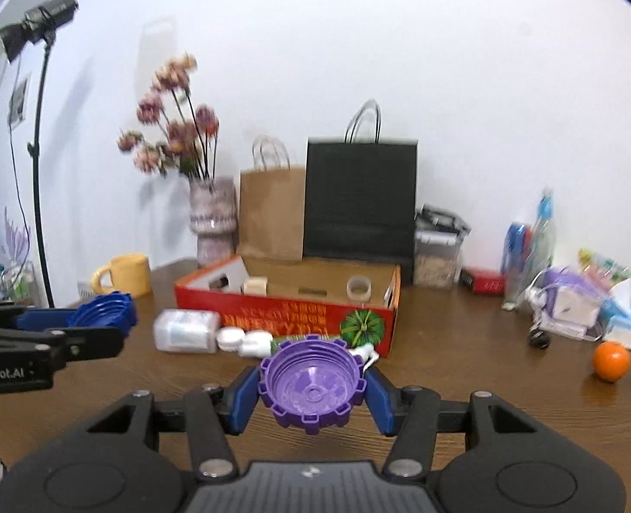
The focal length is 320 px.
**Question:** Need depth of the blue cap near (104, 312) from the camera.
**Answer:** 180 millimetres

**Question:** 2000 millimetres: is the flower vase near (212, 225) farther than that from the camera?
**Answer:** no

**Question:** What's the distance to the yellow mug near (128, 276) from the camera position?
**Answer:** 598 millimetres

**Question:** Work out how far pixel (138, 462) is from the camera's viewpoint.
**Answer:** 47 millimetres

